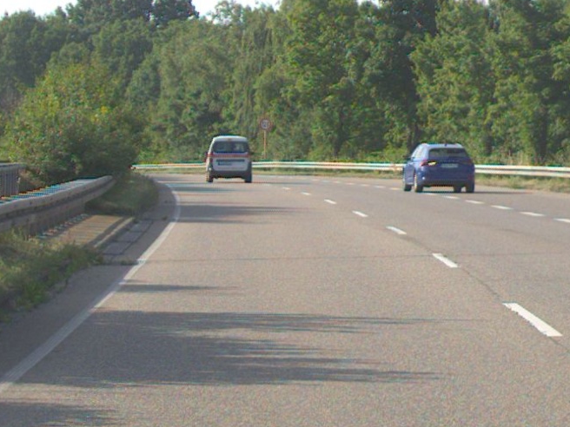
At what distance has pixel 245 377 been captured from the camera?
62.0 ft

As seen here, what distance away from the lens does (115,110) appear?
54374 millimetres

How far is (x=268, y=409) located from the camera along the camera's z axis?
654 inches

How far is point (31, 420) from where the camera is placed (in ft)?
52.2

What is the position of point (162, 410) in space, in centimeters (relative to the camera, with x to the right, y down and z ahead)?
(-68, 109, 1658)

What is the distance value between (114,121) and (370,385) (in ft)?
121

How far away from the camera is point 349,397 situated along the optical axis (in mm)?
17309

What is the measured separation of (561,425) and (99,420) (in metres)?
2.47

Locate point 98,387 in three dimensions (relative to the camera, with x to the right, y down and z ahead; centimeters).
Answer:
(-112, 104, 1796)

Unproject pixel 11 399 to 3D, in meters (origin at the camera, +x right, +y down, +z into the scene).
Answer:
(-1.57, 1.07, 17.23)

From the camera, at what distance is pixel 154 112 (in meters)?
65.6

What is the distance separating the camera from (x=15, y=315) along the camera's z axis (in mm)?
23146

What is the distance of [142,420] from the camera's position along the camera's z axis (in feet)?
52.4

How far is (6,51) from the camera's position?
25.8 m
